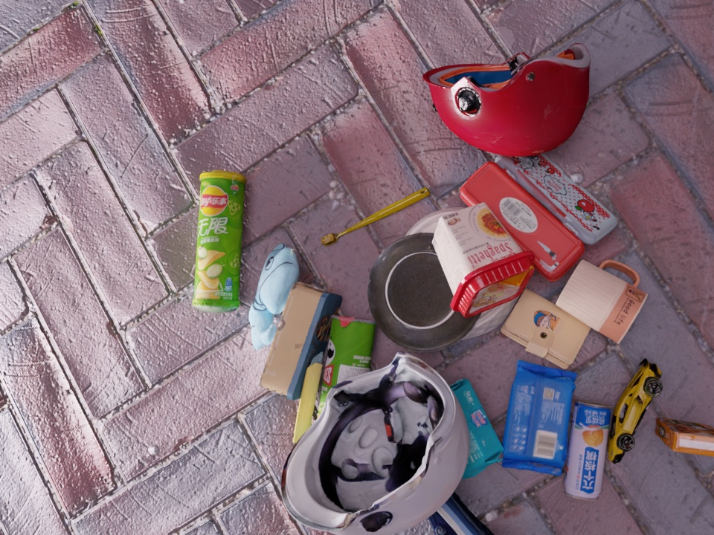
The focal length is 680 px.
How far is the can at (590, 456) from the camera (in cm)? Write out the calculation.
Opposite edges: (593, 403), (581, 498)
Actual size ≈ 13.7 cm
Size in pixels = sqrt((593 - 581)^2 + (498 - 403)^2) = 96 px
Distance from the camera = focal length * actual size / size in pixels = 680 * 13.7 / 96 = 97.0 cm
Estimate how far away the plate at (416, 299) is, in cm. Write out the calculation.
Opposite edges: (387, 247), (444, 348)
Actual size ≈ 17.1 cm
Size in pixels = sqrt((444 - 387)^2 + (348 - 247)^2) = 116 px
Distance from the camera = focal length * actual size / size in pixels = 680 * 17.1 / 116 = 100.2 cm
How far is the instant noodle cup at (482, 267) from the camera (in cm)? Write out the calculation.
Opposite edges: (461, 209), (501, 304)
Actual size ≈ 14.5 cm
Size in pixels = sqrt((501 - 461)^2 + (304 - 209)^2) = 103 px
Distance from the camera = focal length * actual size / size in pixels = 680 * 14.5 / 103 = 95.7 cm
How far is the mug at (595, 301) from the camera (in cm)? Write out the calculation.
Opposite edges: (571, 274), (637, 315)
Actual size ≈ 11.3 cm
Size in pixels = sqrt((637 - 571)^2 + (315 - 274)^2) = 78 px
Distance from the camera = focal length * actual size / size in pixels = 680 * 11.3 / 78 = 98.5 cm
